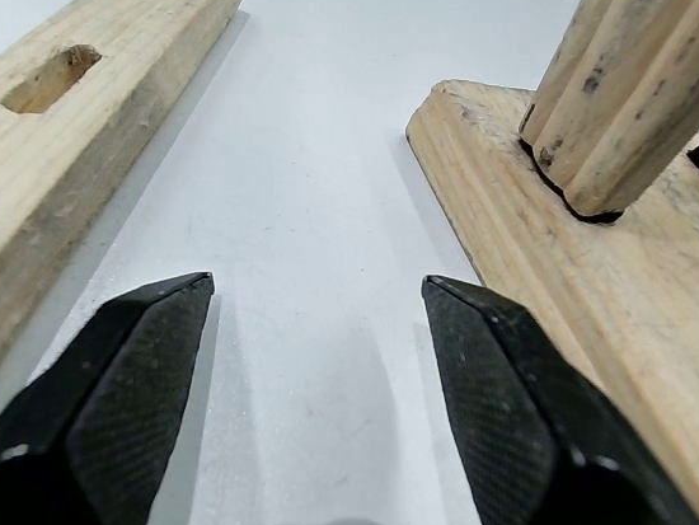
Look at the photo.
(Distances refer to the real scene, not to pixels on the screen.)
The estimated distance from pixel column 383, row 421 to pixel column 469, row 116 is 0.102 meters.
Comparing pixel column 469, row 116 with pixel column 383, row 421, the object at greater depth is pixel column 469, row 116.
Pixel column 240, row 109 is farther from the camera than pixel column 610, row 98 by 0.046 meters.
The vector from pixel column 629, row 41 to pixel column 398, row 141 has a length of 0.084 meters.
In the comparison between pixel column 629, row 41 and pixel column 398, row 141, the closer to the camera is pixel column 629, row 41.
